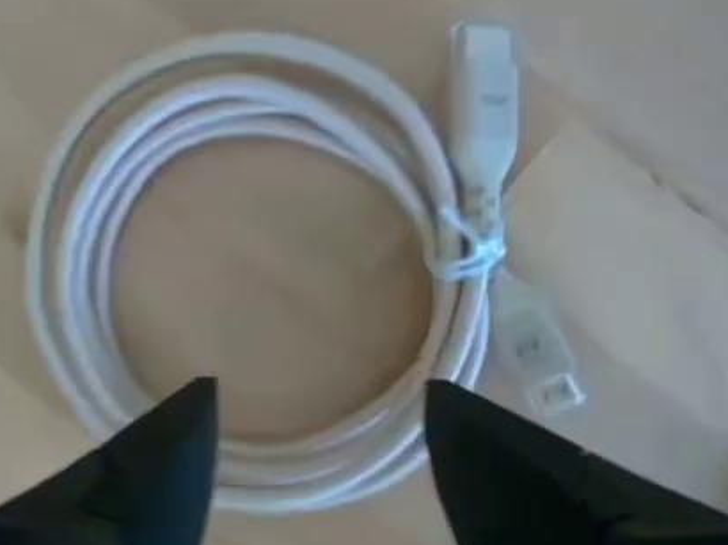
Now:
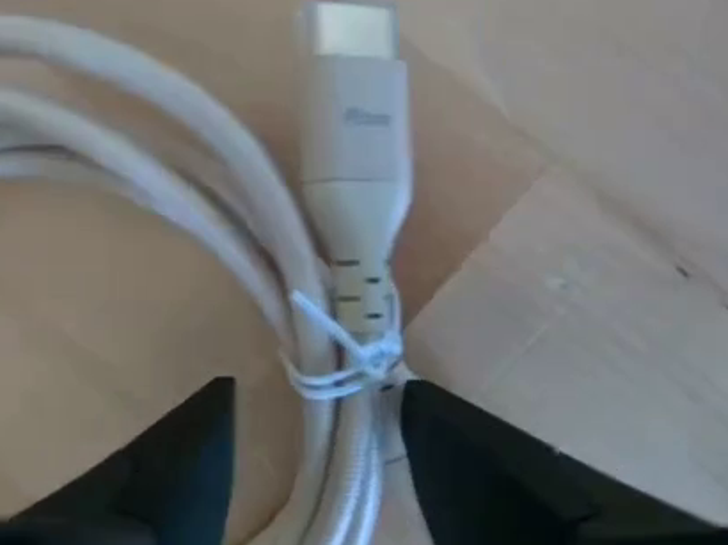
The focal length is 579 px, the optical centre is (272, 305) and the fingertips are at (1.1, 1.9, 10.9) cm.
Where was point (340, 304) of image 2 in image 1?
[468, 214]
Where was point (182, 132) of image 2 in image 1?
[370, 106]
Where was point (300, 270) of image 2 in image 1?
[445, 194]
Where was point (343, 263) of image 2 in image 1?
[472, 189]
